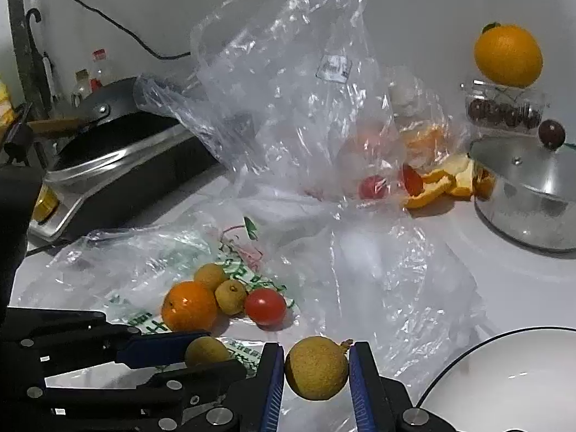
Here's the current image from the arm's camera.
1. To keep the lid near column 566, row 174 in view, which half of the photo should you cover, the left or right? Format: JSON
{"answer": "left"}
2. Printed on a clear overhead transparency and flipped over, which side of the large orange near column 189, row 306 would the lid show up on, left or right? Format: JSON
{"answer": "left"}
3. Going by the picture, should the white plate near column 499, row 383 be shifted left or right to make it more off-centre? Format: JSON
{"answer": "right"}
